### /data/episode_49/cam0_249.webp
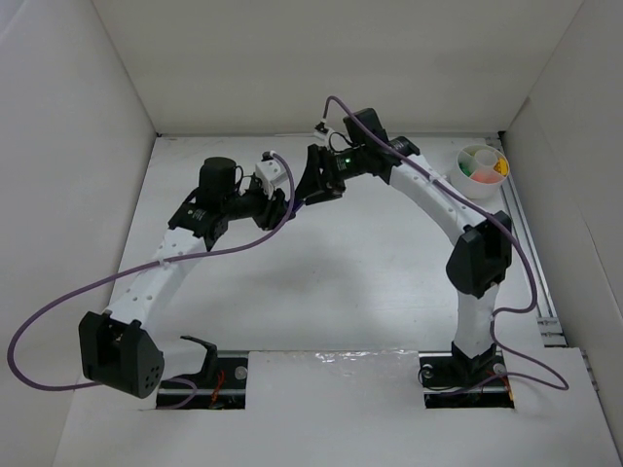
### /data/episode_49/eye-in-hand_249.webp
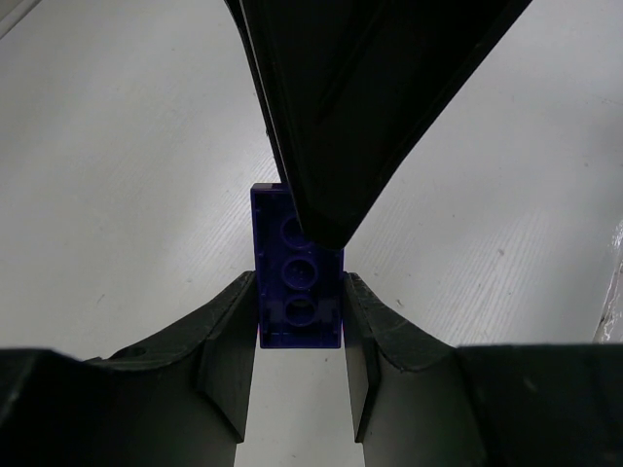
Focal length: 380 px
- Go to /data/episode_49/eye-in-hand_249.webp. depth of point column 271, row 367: 34.4 cm
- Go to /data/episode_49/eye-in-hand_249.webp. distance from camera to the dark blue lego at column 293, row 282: 13.5 cm
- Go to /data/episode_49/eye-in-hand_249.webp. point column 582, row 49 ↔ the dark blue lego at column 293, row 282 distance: 52.9 cm
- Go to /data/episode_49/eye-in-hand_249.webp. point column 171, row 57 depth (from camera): 42.3 cm
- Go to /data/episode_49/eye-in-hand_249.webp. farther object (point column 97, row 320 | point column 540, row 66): point column 540, row 66
